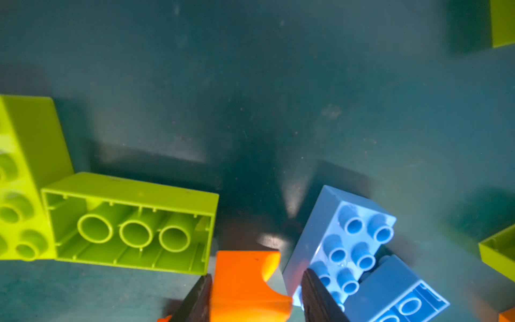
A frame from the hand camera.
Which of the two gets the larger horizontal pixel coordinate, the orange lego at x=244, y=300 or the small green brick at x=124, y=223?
the orange lego
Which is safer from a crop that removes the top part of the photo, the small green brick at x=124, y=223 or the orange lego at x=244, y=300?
the orange lego
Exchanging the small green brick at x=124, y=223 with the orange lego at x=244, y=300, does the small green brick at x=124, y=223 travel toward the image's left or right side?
right
